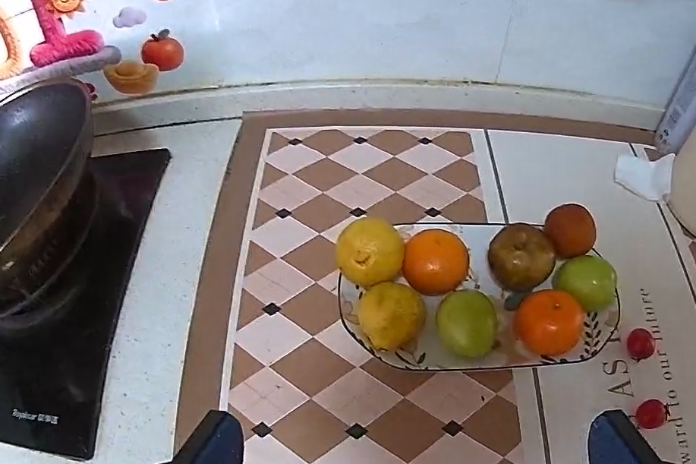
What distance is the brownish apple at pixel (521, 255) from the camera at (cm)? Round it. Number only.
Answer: 41
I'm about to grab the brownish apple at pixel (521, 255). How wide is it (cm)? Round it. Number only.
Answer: 6
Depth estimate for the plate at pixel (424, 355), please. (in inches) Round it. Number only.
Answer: 16
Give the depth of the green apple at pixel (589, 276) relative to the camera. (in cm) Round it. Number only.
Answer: 41
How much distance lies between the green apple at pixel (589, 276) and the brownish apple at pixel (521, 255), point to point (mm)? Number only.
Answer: 68
